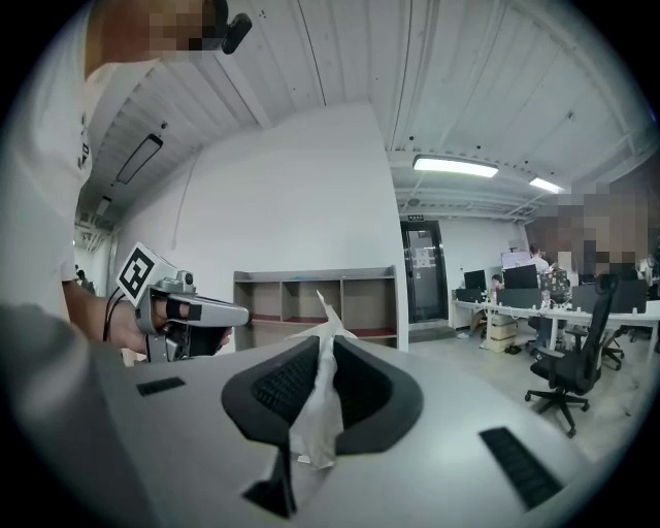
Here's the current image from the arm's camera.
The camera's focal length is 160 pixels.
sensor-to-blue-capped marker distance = Blue-capped marker not visible
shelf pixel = x=308, y=293
